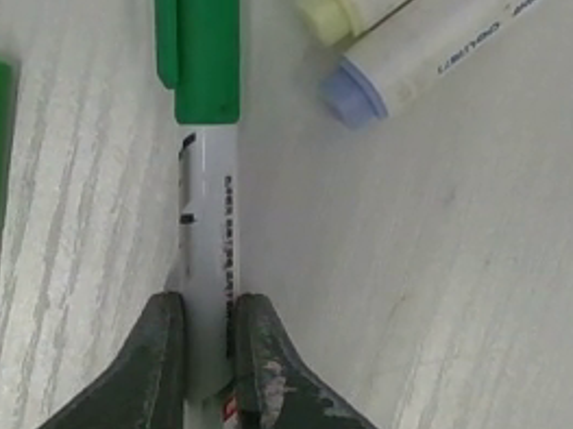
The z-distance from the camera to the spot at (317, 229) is 149 millimeters.
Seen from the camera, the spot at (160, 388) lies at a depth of 99 millimeters.
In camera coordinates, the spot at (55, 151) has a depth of 145 millimeters.
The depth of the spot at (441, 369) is 154 millimeters.
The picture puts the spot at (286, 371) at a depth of 106 millimeters.
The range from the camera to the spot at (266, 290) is 150 millimeters.
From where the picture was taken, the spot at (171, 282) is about 149 millimeters away.
